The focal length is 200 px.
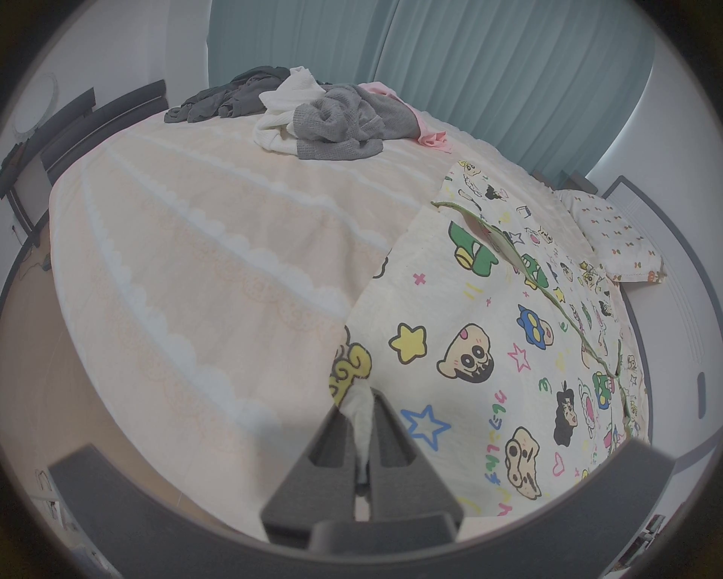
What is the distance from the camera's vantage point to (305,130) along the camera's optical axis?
18.6cm

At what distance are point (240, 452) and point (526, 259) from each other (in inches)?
11.69

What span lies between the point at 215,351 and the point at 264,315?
3.5 centimetres

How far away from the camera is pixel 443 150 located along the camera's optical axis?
15.13 inches

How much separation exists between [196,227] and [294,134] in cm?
17.6

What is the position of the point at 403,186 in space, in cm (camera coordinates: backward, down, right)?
(-21.6, -12.4, 5.2)

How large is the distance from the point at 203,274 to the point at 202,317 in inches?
1.27

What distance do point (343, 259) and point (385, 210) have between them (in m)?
0.08

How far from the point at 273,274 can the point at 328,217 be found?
0.235ft

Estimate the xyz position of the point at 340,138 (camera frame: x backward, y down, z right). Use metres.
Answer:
(-0.216, -0.197, -0.025)

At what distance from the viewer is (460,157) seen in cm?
39.7

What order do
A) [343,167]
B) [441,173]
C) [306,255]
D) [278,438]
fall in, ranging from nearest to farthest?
[278,438], [306,255], [343,167], [441,173]

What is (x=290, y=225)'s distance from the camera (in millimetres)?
147

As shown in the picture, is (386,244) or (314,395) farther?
(386,244)

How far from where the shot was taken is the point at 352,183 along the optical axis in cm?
20.0

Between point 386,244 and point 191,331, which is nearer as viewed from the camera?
point 191,331

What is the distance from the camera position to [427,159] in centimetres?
30.3

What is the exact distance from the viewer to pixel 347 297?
126 millimetres

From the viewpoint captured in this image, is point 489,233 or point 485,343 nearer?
point 485,343

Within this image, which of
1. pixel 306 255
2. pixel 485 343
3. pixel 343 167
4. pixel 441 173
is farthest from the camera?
pixel 441 173

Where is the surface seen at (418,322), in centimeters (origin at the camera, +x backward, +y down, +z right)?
(-10.1, 1.7, 3.1)

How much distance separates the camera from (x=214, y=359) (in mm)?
87

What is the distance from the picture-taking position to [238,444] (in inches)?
2.78
